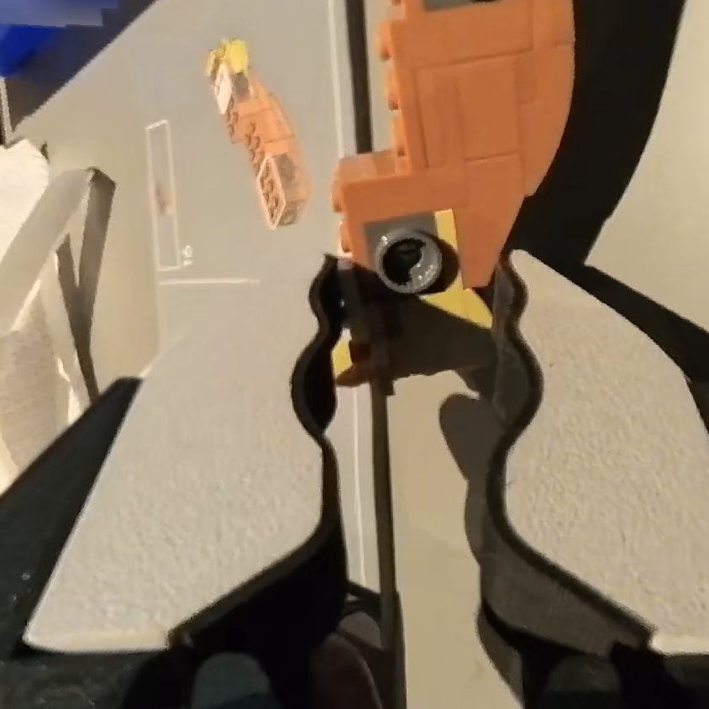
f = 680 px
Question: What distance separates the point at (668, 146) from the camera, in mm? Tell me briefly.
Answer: Close to 117 millimeters.

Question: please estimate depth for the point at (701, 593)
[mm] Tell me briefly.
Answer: Maybe 64 millimeters.

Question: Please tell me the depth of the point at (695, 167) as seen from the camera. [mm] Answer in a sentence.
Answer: That's 114 millimeters.

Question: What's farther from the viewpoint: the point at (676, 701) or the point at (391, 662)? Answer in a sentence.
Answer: The point at (391, 662) is deeper.

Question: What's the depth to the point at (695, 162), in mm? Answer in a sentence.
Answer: Its depth is about 114 millimeters.

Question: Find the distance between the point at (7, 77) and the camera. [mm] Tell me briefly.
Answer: 396 millimeters.

